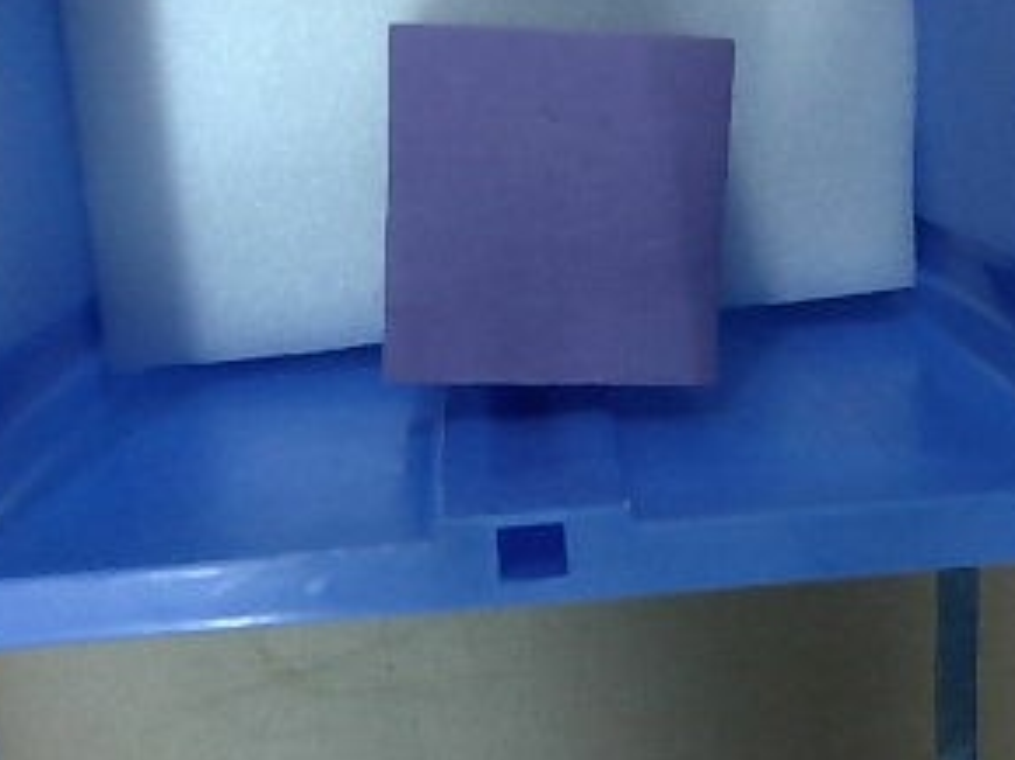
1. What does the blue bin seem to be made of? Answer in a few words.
Shiny plastic
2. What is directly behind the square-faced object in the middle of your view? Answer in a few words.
A white foam-like sheet
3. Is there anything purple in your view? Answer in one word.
Yes
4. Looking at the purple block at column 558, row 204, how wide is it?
57 mm
